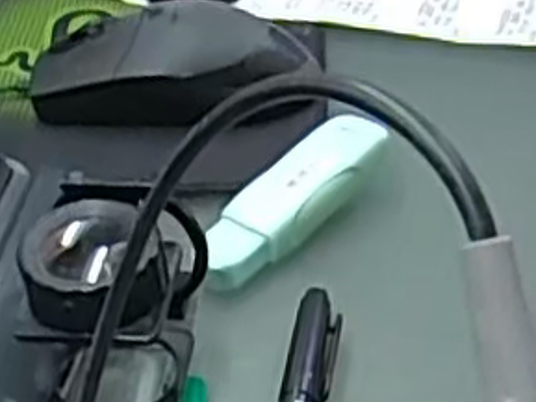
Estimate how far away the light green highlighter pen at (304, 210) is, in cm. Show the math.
Opposite edges: (207, 280), (387, 129)
Physical size parallel to the image plane ≈ 7.9 cm
Size in the image = √((387 − 207)² + (280 − 129)²) = 235 px
Focal length ≈ 1110 px
Distance from the camera = focal length × physical size ÷ size in the image = 1110 × 7.9 ÷ 235 = 37.3 cm
